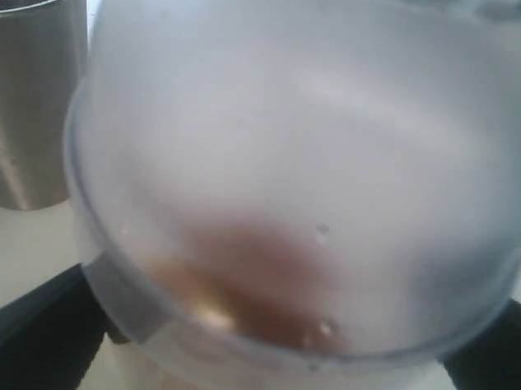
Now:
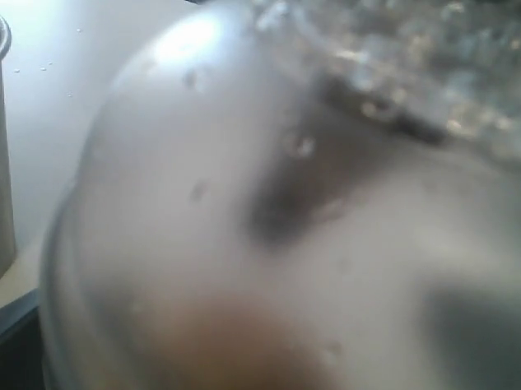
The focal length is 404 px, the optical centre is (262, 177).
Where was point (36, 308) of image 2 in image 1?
on the gripper
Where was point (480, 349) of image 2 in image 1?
on the gripper
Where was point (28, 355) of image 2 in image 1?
on the gripper
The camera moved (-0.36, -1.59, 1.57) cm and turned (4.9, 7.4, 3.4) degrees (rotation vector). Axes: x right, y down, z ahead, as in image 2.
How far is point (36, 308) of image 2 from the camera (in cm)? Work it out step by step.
Match in image 1: it moves with the camera, so can't triangulate
Depth by eye ≈ 8.9 cm
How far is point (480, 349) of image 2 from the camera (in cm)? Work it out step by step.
Match in image 1: it moves with the camera, so can't triangulate
Depth by eye ≈ 9.4 cm
